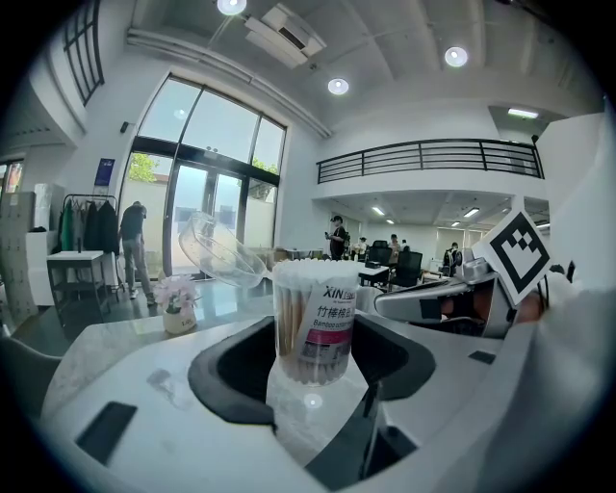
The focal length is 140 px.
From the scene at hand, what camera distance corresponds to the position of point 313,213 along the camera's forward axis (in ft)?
15.27

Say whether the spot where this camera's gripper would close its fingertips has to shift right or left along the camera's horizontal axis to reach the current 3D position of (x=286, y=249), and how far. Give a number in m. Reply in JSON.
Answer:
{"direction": "left", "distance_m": 0.650}

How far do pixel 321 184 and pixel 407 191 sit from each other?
8.060 ft

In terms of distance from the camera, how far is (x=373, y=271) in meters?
1.69

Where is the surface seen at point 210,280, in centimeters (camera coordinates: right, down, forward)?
(-213.4, 73.5, 266.5)

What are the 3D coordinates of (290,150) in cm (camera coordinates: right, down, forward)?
(-61.8, -273.6, 372.7)

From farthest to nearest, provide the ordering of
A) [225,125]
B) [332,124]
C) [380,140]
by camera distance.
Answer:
[332,124]
[380,140]
[225,125]

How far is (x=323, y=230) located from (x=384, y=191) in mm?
2525

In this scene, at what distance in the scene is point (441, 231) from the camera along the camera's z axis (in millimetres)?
5544

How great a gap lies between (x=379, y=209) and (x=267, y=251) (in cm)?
398.9

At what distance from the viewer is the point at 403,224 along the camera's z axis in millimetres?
6524

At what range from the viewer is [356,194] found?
11.874ft

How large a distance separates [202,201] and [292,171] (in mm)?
2477

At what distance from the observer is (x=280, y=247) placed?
12.274 feet

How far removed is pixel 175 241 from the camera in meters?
2.16

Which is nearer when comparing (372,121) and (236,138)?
(236,138)

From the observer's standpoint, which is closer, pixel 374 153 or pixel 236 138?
pixel 236 138

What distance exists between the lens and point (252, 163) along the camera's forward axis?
322.4cm

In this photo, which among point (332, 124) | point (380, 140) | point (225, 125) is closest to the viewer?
point (225, 125)

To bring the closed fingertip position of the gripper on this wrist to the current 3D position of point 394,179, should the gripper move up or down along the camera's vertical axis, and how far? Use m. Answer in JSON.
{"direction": "up", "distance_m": 1.614}

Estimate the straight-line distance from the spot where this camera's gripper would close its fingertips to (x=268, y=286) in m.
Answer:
3.06

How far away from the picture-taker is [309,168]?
431.8cm

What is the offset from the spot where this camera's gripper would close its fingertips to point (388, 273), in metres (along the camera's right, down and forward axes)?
(1.442, 0.480, 2.441)

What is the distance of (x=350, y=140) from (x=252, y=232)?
12.877 ft

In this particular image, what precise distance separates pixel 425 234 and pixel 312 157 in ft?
19.96

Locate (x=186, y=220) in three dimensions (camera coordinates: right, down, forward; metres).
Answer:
(-2.416, -0.479, 2.278)

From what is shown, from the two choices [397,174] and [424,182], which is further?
[397,174]
